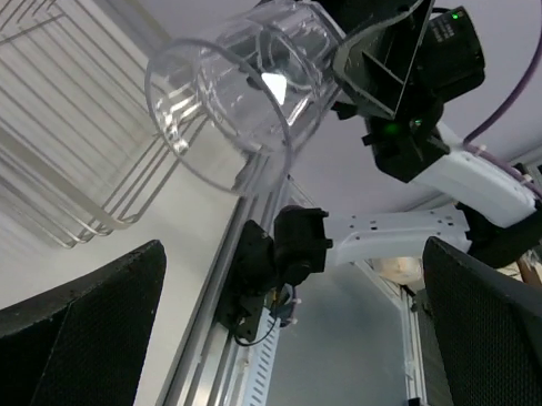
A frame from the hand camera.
**Who is nearer to the camera, point 226,125 or point 459,288?**
Point 459,288

**Is point 354,192 at a shallower depth than point 498,373? Write 1 for yes and 0 for no.**
0

**Who's farther from the camera here, point 203,1 or point 39,387?**
Point 203,1

**How far does the camera sit from point 179,9?**
0.734 m

**Tell me how far it is between point 498,373 and point 179,9.**
0.766 m

